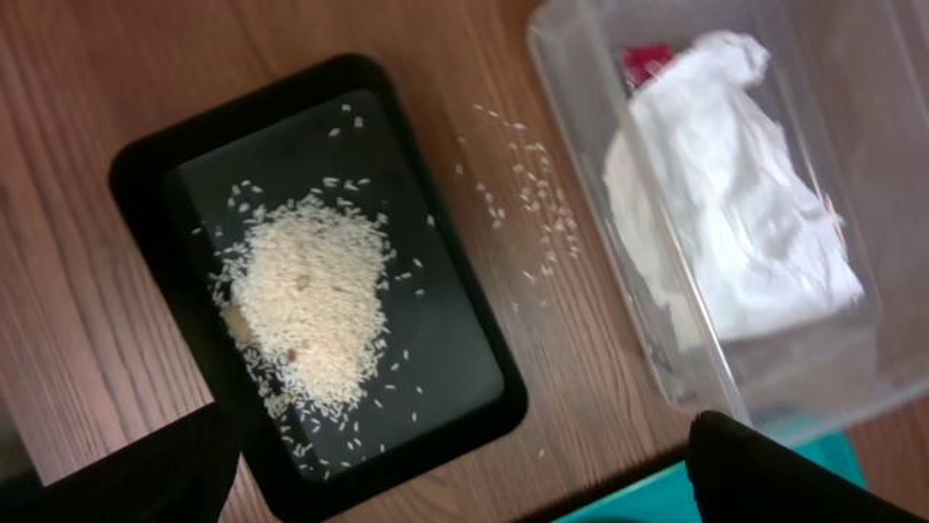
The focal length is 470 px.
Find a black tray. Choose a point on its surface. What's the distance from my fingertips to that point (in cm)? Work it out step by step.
Where the fingertips would meet: at (461, 430), depth ≈ 9.5 cm
Black tray: at (259, 140), depth ≈ 33.1 cm
Forward = object depth - fingertip depth = 33.1 - 9.5 = 23.6 cm
Right of the fingertips ≈ -14.5 cm
Down from the fingertips ≈ -12.0 cm
Distance = √(forward² + right² + down²) = √(23.6² + (-14.5)² + (-12.0)²) = 30.2 cm
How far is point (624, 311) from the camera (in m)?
0.361
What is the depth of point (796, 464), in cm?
7.0
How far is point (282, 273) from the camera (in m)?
0.335
